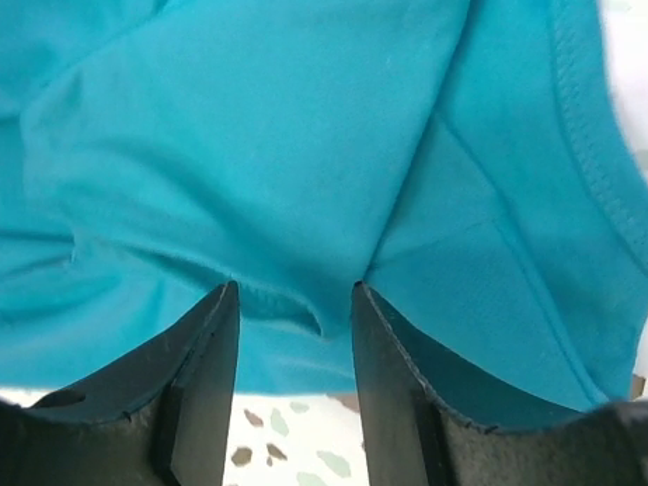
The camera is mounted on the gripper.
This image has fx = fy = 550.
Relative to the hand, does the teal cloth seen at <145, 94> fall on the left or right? Left, that's it.
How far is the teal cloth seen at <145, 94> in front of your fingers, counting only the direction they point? Estimated 3.6 inches.
